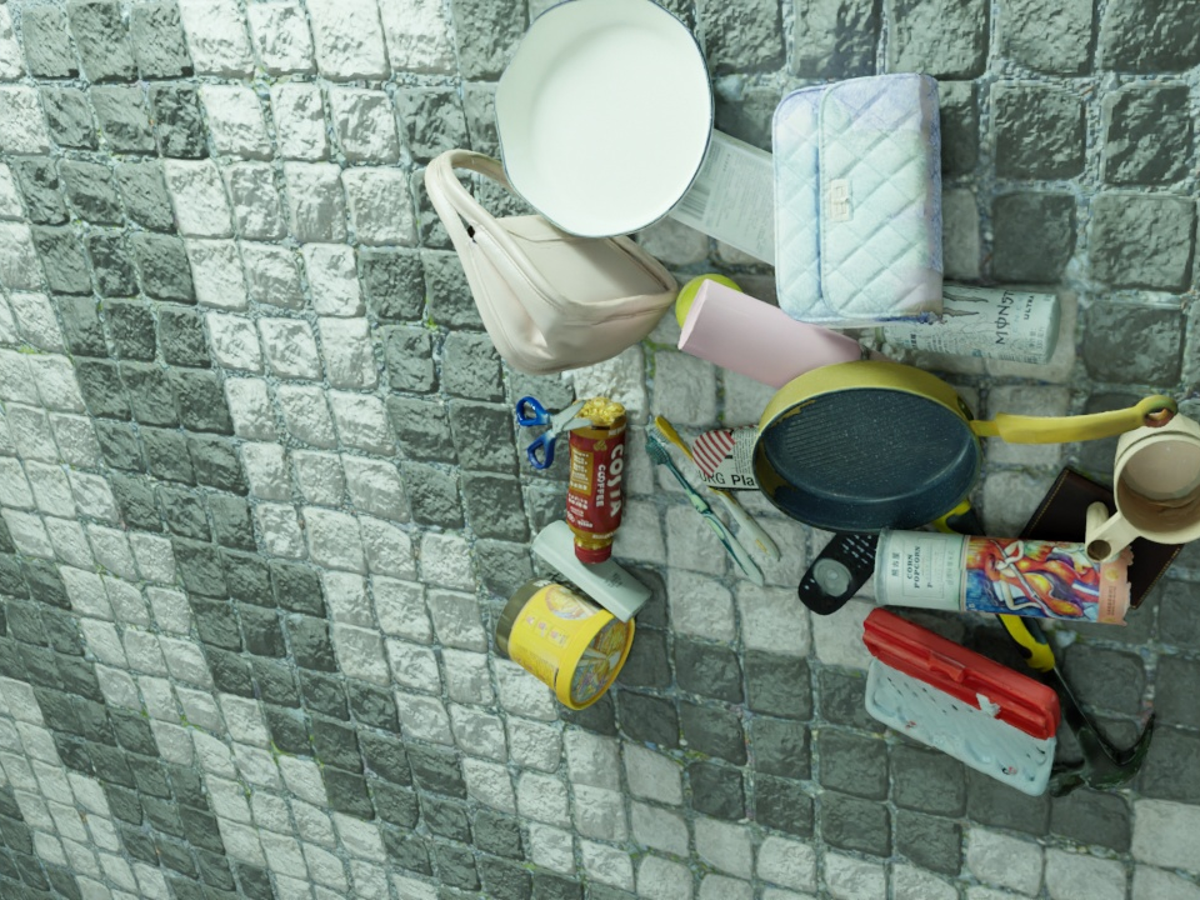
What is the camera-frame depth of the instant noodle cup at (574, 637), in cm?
125.3
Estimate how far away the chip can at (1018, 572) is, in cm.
100.2
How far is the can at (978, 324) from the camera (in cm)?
95.8
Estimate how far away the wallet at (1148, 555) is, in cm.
101.4
